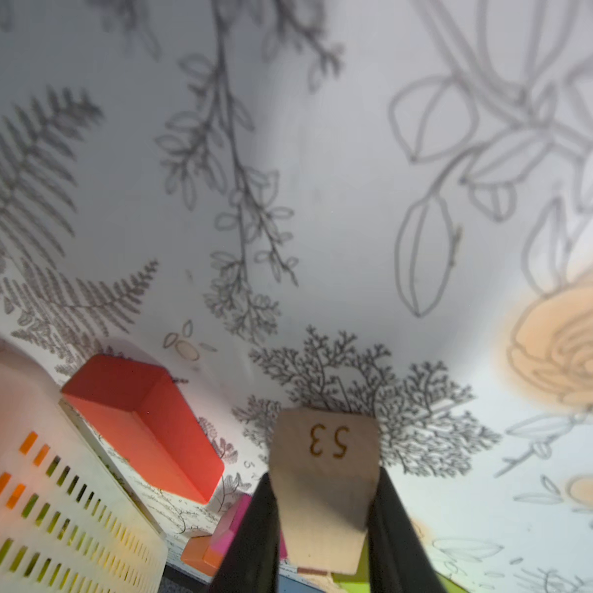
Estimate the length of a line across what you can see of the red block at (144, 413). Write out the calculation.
Physical size ≈ 6.6 cm
Endpoints: (90, 359), (217, 487)
Size in pixels = √((217 - 90)² + (487 - 359)²) = 180 px
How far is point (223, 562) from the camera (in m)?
0.065
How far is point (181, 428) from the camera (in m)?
0.111
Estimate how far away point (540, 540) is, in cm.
9.7
